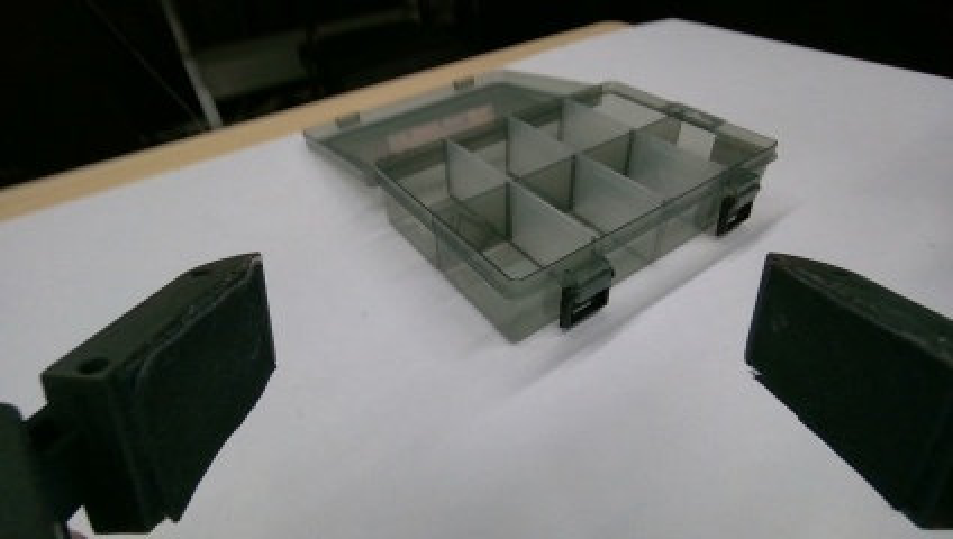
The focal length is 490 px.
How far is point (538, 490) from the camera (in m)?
0.177
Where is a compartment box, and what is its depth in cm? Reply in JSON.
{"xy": [551, 178], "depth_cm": 27.8}
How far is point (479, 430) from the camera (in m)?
0.196
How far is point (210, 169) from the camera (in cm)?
36.3
